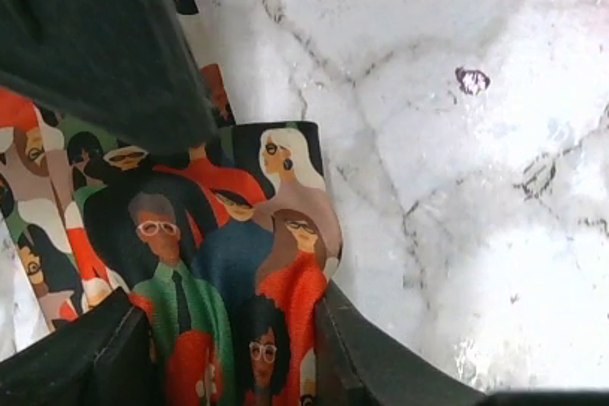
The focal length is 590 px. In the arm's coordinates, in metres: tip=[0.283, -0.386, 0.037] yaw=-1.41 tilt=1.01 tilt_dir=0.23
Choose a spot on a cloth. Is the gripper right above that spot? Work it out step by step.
Cloth: at (218, 235)
Spot straight below the gripper: (238, 286)
Error right in the image ≈ 0.000 m
Error up in the image ≈ 0.011 m
Image right, in the arm's axes = (cos(yaw), sin(yaw)) = (cos(-1.41), sin(-1.41)) = (0.160, -0.987)
Image up, in the arm's axes = (-sin(yaw), cos(yaw)) = (0.987, 0.160)
Move = error right × image right + error up × image up = 0.000 × (0.160, -0.987) + 0.011 × (0.987, 0.160) = (0.011, 0.002) m
Target = tip + move = (0.283, -0.386) + (0.011, 0.002) = (0.294, -0.384) m
Length of the move = √(0.011² + 0.002²) = 0.011 m
Lined up (within 0.02 m)? 0.011 < 0.02, so yes
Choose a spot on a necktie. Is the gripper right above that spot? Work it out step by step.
Necktie: at (185, 321)
Spot straight below the gripper: (238, 286)
Error right in the image ≈ -0.006 m
Error up in the image ≈ -0.007 m
Image right, in the arm's axes = (cos(yaw), sin(yaw)) = (cos(-1.41), sin(-1.41)) = (0.160, -0.987)
Image up, in the arm's axes = (-sin(yaw), cos(yaw)) = (0.987, 0.160)
Move = error right × image right + error up × image up = -0.006 × (0.160, -0.987) + (-0.007) × (0.987, 0.160) = (-0.008, 0.005) m
Target = tip + move = (0.283, -0.386) + (-0.008, 0.005) = (0.275, -0.381) m
Length of the move = √((-0.008)² + 0.005²) = 0.009 m
Lined up (within 0.02 m)? 0.009 < 0.02, so yes
